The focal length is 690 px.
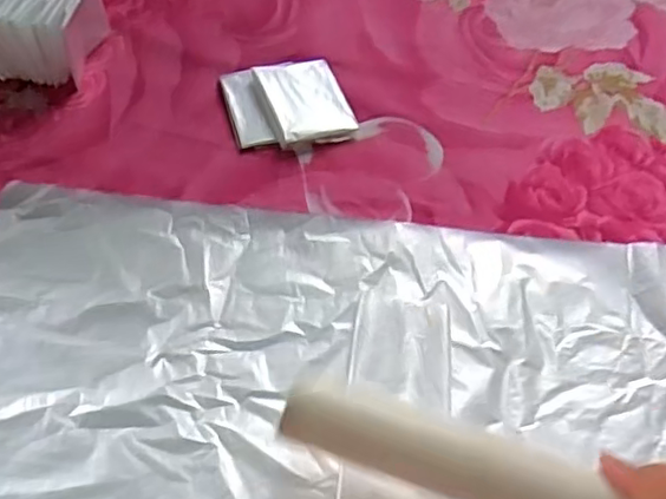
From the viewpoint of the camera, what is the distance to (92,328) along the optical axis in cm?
43.5

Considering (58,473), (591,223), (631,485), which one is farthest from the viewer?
(591,223)

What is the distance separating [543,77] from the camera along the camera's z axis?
0.603 meters

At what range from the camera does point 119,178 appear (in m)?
0.505

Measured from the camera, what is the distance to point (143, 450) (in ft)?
1.289

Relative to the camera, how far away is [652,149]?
1.835 feet

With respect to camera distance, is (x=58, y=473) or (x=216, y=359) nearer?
(x=58, y=473)

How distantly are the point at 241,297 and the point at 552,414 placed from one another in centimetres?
20.6

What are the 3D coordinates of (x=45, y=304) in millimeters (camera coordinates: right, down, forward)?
(-186, 36, 442)

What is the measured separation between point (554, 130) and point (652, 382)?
222mm

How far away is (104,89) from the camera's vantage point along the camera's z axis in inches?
22.26

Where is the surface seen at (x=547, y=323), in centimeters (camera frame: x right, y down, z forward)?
(13.9, 4.8, 45.8)

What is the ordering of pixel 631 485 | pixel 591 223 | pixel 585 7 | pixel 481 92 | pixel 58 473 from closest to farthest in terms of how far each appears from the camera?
1. pixel 631 485
2. pixel 58 473
3. pixel 591 223
4. pixel 481 92
5. pixel 585 7

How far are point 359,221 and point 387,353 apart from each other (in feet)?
0.344

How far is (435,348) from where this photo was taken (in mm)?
440

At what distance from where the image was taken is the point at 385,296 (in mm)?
459

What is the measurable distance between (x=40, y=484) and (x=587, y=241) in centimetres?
38.8

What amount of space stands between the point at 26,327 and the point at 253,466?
0.170 meters

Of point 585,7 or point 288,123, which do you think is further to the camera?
point 585,7

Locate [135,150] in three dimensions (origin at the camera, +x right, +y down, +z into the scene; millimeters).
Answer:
(-152, -76, 527)

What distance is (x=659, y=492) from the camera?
324mm

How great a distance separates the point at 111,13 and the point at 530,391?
0.479 metres

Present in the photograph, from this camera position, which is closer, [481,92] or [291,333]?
[291,333]
